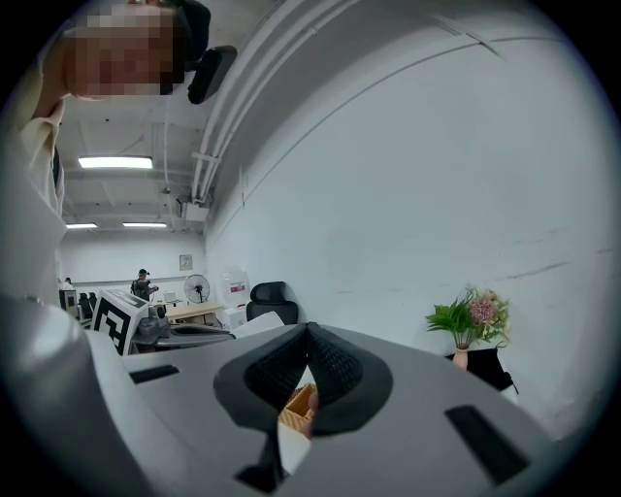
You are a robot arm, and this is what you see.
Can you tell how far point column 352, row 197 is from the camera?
69.1cm
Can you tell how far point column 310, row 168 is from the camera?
89.4cm
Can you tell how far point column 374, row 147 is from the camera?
59.2cm
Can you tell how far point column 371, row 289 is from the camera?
62.6cm
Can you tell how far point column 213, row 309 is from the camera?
220.4cm
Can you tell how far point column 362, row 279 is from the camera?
65.9cm
